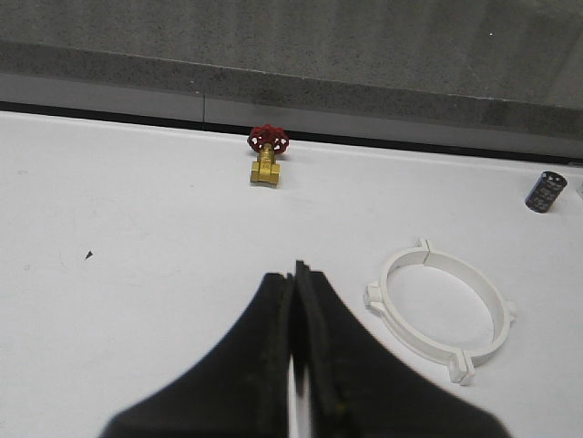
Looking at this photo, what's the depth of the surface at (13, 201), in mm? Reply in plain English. From where the picture was taken, the surface at (13, 201) is about 464 mm away.
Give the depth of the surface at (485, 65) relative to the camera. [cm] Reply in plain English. The camera is separated from the surface at (485, 65) by 66.7 cm.
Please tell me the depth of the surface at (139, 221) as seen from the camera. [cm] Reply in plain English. Seen from the camera, the surface at (139, 221) lies at a depth of 46.9 cm.
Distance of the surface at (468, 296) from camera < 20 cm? No.
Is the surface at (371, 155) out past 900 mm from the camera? No.
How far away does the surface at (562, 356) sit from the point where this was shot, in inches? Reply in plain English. The surface at (562, 356) lies at roughly 16.3 in from the camera.
